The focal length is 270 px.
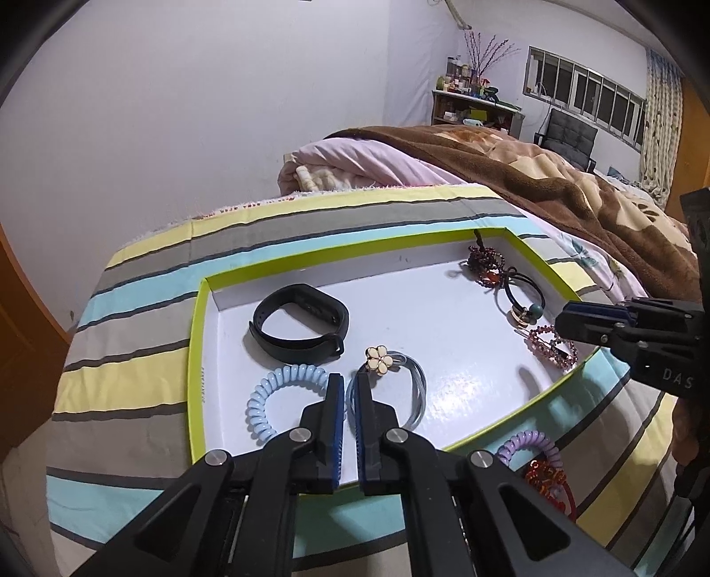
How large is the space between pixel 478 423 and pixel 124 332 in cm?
28.2

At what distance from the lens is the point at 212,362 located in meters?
0.158

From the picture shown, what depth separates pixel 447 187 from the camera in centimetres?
36.4

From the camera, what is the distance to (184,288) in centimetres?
21.6

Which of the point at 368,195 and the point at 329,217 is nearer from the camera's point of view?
the point at 329,217

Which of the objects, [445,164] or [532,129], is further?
[532,129]

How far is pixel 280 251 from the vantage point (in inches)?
9.85

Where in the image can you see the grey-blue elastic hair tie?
(417,382)

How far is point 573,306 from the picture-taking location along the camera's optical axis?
0.474 feet

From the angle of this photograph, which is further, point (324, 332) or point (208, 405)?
point (324, 332)

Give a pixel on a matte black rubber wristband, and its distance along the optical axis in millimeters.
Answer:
(302, 324), 189 millimeters

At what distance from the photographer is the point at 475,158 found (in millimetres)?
534

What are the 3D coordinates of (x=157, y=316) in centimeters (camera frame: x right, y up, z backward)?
(-16.8, -0.5, -19.2)

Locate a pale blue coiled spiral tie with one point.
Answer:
(266, 400)

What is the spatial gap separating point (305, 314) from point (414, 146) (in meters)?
0.533

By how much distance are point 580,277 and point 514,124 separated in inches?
89.65

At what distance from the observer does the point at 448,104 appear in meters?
1.787

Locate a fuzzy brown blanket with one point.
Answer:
[577,195]

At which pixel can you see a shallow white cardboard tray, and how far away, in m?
(198, 355), 0.139 m

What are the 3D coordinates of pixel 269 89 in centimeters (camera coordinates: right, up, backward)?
(-37.4, 99.6, -89.1)

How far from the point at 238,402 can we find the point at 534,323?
0.229 metres

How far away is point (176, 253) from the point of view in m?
0.253
